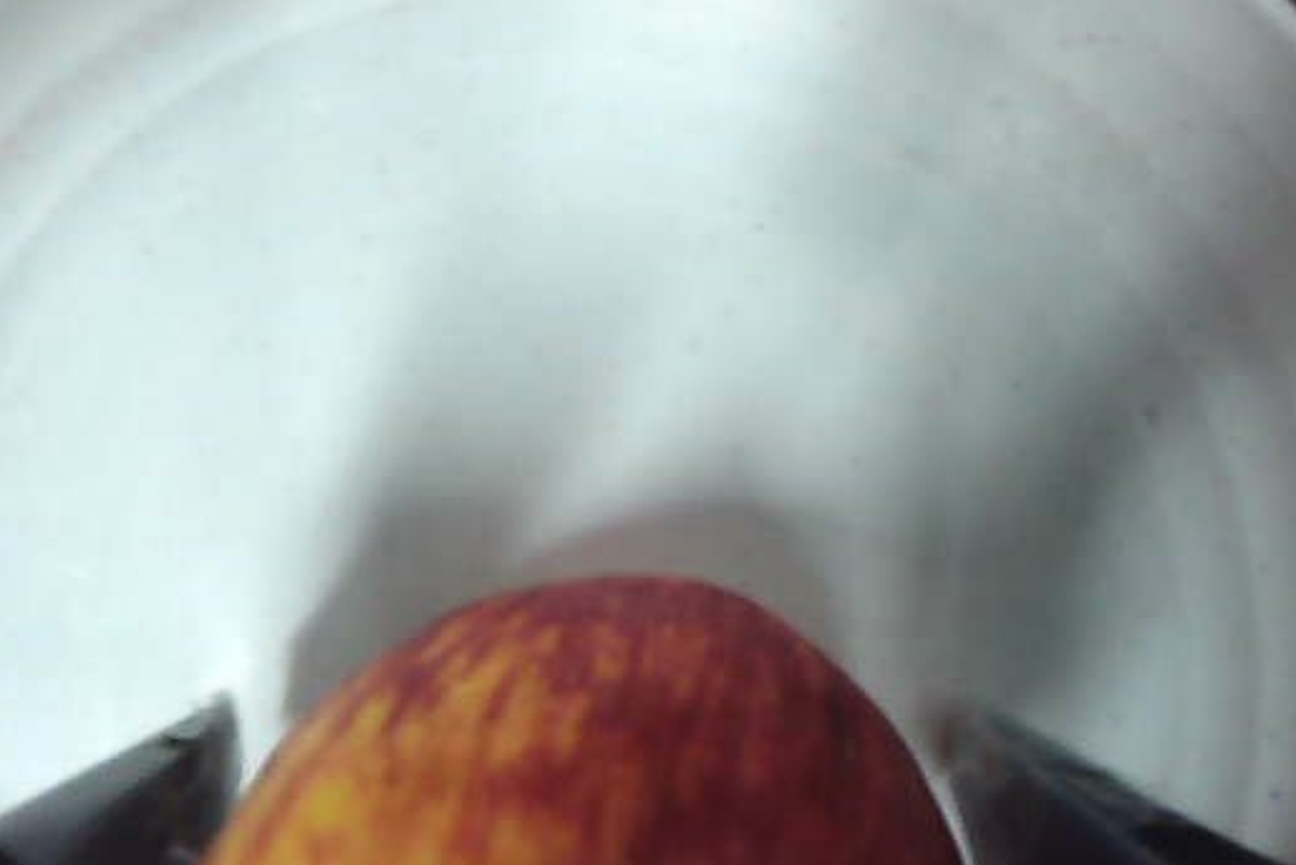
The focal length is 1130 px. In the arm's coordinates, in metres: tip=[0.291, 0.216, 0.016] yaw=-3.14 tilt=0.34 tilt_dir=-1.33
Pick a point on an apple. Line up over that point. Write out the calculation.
Apple: at (583, 846)
Going straight down, the gripper lands at: (601, 733)
Gap right in the picture ≈ 0.003 m
Gap up in the picture ≈ 0.005 m (measured in the arm's xy plane; from this camera angle, the point appears below the landing spot)
Picture right, in the arm's axes = (cos(yaw), sin(yaw)) = (cos(-3.14), sin(-3.14)) = (-1.000, -0.002)
Picture up, in the arm's axes = (-sin(yaw), cos(yaw)) = (0.002, -1.000)
Move = gap right × picture right + gap up × picture up = 0.003 × (-1.000, -0.002) + 0.005 × (0.002, -1.000) = (-0.003, -0.005) m
New position = tip + move = (0.291, 0.216) + (-0.003, -0.005) = (0.288, 0.211) m
Distance to move = √((-0.003)² + (-0.005)²) = 0.006 m
Lined up to begin with (within 0.02 m)? 0.006 < 0.02, so yes
